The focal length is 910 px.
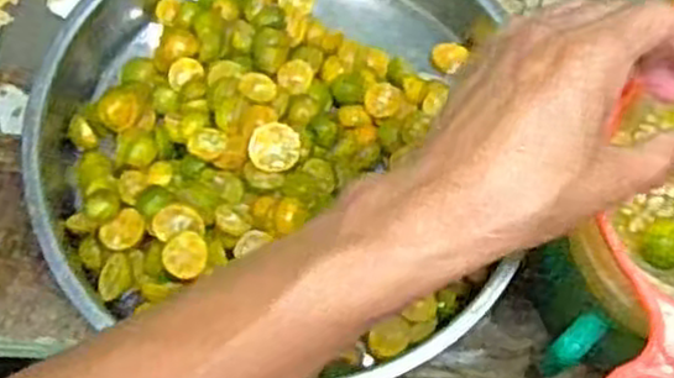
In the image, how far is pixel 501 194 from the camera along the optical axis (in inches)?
13.02

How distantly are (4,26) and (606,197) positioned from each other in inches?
23.23

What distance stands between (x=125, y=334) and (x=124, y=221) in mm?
242

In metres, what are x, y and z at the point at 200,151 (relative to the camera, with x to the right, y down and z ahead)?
(-0.084, -0.024, 0.567)

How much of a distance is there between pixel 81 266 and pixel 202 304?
0.27 m

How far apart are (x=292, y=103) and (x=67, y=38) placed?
146 millimetres

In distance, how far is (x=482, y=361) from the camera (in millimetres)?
588

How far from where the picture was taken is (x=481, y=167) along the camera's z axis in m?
0.33

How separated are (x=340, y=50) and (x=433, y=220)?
12.55 inches

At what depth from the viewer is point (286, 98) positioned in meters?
0.59

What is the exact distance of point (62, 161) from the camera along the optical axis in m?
0.61

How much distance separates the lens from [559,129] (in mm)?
332

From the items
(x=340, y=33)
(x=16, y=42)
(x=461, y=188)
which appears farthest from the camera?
(x=16, y=42)

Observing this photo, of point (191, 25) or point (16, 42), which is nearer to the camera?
point (191, 25)

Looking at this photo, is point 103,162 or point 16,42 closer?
point 103,162

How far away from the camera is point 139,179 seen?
1.902ft

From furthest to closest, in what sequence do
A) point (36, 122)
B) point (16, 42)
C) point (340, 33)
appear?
point (16, 42) → point (340, 33) → point (36, 122)

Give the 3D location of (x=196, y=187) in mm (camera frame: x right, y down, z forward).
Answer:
(-87, -1, 567)

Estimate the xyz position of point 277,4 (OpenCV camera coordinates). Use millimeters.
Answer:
(-42, -130, 638)

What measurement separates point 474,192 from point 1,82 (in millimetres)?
549

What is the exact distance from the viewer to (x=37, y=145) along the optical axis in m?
0.56

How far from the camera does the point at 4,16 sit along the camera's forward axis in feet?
2.56

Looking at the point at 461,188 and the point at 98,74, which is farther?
the point at 98,74
